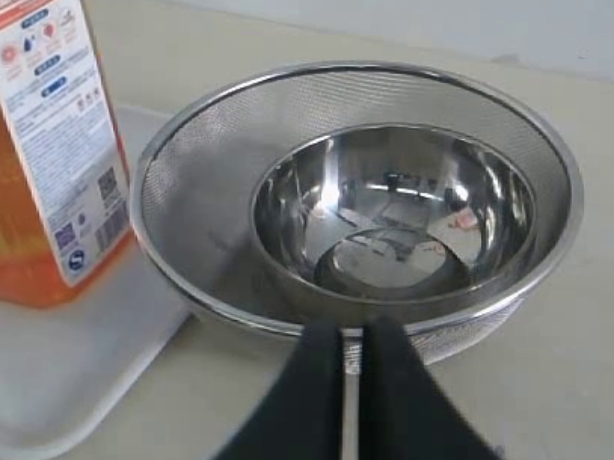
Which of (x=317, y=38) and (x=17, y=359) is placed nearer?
(x=17, y=359)

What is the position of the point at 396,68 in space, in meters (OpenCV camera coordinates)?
(0.055, -0.100, 0.452)

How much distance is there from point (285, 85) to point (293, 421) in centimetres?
37.3

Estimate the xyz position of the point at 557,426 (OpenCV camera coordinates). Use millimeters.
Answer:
(116, 90, 347)

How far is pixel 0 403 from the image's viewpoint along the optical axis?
1.214 feet

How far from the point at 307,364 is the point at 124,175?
33.6 centimetres

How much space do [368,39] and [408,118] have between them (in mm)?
224

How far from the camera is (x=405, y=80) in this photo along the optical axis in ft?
1.482

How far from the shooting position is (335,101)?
17.75 inches

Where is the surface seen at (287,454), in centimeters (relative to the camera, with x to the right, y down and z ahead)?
(-0.2, 2.2, 7.6)

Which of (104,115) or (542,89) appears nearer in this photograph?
(104,115)

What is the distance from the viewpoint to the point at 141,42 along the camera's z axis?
2.166ft

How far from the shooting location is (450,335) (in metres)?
0.311

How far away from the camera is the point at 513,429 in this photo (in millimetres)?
347

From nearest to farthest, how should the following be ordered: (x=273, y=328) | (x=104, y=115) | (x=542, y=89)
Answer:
(x=273, y=328) < (x=104, y=115) < (x=542, y=89)

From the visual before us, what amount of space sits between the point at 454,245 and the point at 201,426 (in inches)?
6.19

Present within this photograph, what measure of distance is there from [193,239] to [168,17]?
375 mm

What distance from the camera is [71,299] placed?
0.413m

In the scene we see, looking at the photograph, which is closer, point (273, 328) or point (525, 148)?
point (273, 328)

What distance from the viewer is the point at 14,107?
330 mm

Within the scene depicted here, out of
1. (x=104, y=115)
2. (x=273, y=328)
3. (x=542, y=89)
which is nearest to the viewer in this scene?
(x=273, y=328)

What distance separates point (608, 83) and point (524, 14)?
9.2 cm

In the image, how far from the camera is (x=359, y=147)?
17.22 inches
